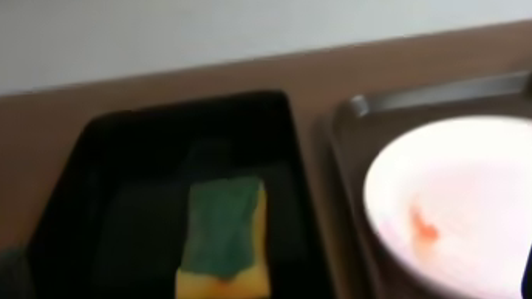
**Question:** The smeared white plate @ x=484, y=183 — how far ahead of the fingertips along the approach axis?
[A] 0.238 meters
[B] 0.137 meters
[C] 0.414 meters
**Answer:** A

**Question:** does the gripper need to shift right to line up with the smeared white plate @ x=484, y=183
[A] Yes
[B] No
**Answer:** A

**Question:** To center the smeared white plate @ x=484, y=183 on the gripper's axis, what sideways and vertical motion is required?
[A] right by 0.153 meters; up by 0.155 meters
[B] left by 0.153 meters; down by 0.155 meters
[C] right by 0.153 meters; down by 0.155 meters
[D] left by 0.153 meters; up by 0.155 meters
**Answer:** C

